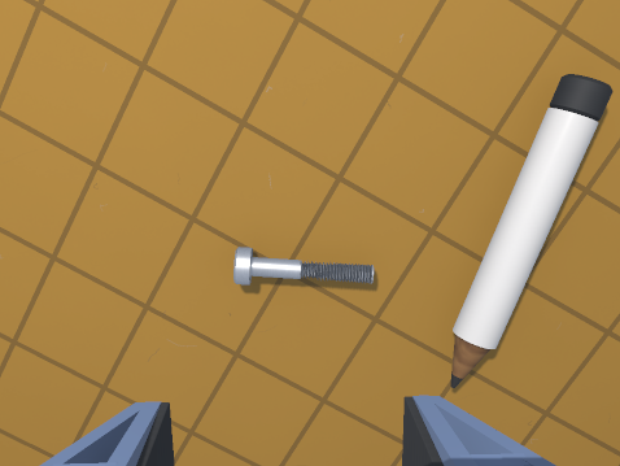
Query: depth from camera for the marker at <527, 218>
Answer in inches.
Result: 6.8 in
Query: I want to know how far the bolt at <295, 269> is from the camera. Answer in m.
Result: 0.180 m
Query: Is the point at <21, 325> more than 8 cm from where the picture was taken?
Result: yep
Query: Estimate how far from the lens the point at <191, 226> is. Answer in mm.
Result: 186 mm
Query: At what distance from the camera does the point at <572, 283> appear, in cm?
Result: 19.1 cm
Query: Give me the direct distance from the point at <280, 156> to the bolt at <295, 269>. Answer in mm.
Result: 34 mm
